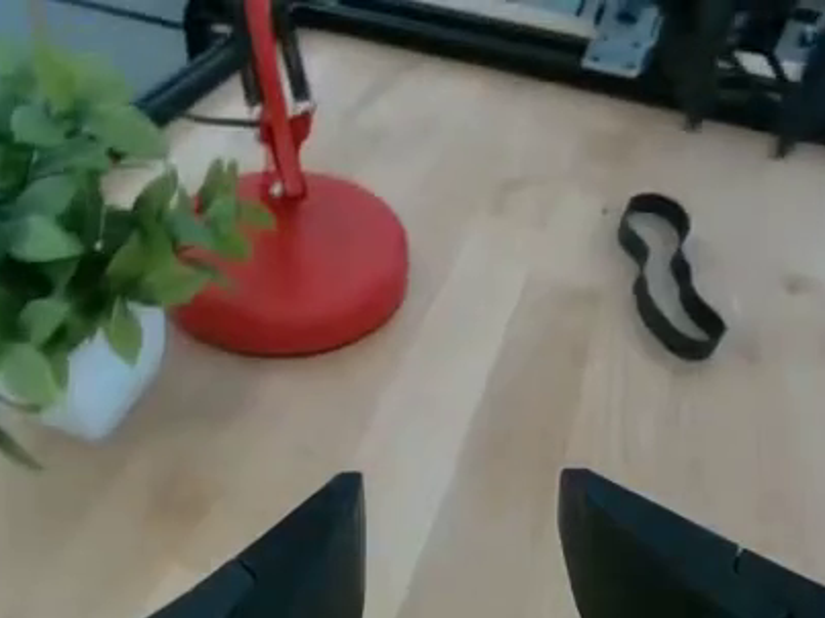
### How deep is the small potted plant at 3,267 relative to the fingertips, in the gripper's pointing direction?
0.121 metres

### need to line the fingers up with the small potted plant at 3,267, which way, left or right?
left

